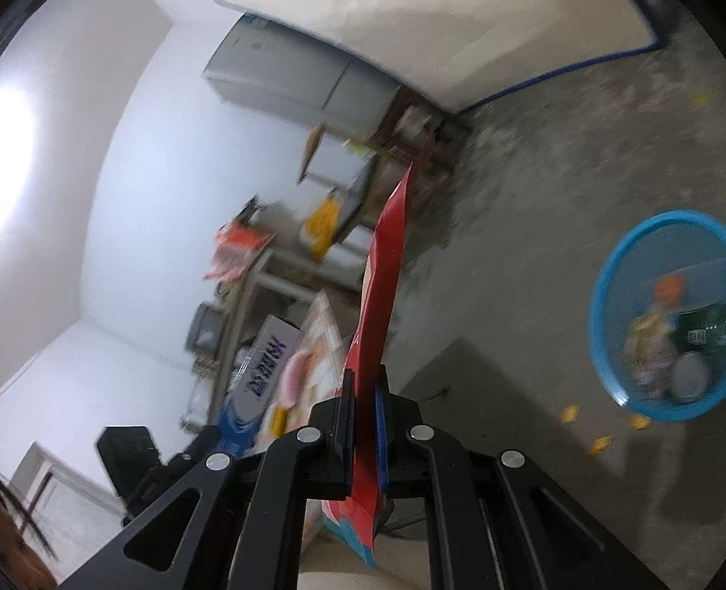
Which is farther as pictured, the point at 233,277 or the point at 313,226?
the point at 313,226

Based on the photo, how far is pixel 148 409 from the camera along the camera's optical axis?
1893mm

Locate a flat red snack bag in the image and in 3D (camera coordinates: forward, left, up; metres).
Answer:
(381,296), at (0.112, -0.007, -0.001)

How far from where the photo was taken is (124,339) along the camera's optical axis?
237.0cm

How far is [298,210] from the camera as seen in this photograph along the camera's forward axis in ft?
7.643

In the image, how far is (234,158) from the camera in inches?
81.33

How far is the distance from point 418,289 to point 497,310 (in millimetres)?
539

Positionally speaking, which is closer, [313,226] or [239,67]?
[239,67]

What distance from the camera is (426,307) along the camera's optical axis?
1173 mm

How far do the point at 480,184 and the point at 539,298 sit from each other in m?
0.637

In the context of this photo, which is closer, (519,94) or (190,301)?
(519,94)

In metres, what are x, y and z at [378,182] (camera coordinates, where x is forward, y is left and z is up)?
(1.131, -0.062, 0.455)

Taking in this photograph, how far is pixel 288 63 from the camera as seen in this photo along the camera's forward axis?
138.3 centimetres

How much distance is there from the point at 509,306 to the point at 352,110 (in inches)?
59.71

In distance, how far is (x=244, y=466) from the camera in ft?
0.237

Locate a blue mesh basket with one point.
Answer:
(618, 373)

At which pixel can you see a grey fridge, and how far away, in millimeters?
(298, 86), 1460 millimeters

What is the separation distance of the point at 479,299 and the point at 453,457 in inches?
34.35

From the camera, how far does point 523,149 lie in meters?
0.856

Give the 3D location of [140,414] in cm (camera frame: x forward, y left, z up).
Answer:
(179.9, 187.0, -97.9)
